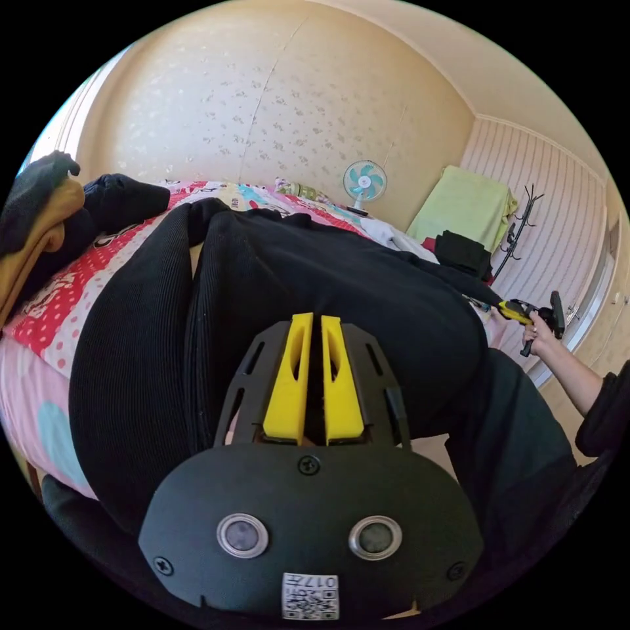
Is the distance from the camera to pixel [305, 191] greater than the distance to pixel [333, 431]? -> Yes.
Work out how far pixel [329, 185] is from the camera's viewpoint. A rough figure will do. -> The camera's distance to pixel [329, 185] comes out to 1458 millimeters.
Pixel [220, 168] or pixel [209, 409], farther from camera? -> Of pixel [220, 168] and pixel [209, 409], the one farther from the camera is pixel [220, 168].
Give the depth of pixel [335, 157] relative to the camera. A rough figure will do. -> The distance between the lens and pixel [335, 157] is 1270 millimeters.
Q: distance between pixel [305, 191] and pixel [333, 431]? A rough figure will do. -> Straight-line distance, pixel [305, 191] to pixel [333, 431]: 1617 millimeters.
